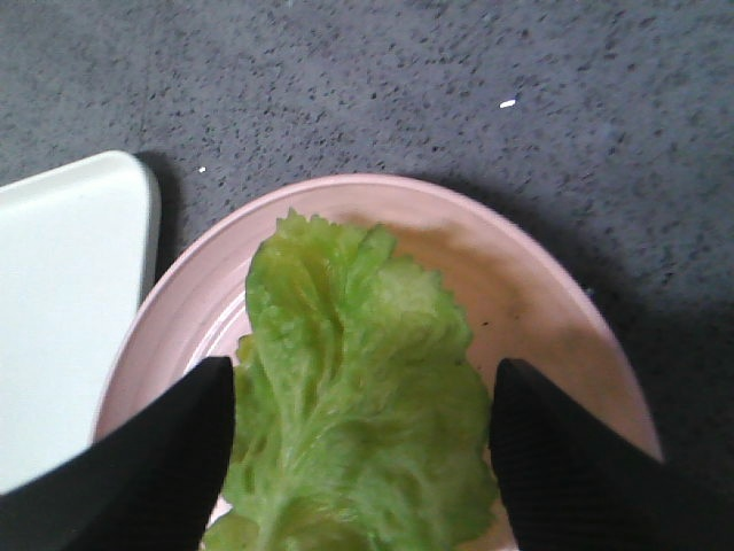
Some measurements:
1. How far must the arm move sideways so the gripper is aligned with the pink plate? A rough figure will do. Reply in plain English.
5 cm right.
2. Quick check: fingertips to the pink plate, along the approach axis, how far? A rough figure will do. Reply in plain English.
Close to 5 cm.
